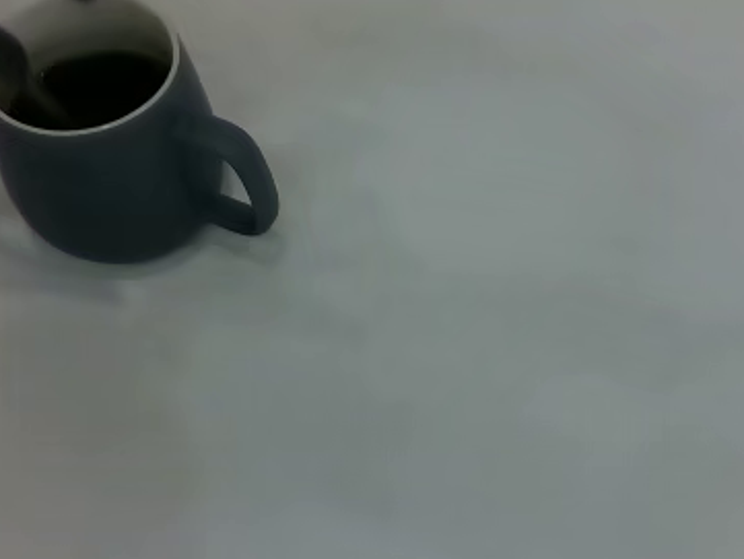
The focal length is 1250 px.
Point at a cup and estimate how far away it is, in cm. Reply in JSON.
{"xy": [126, 188], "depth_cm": 53.0}
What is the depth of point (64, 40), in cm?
53.8
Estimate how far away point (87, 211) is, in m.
0.533
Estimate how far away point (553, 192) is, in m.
0.597
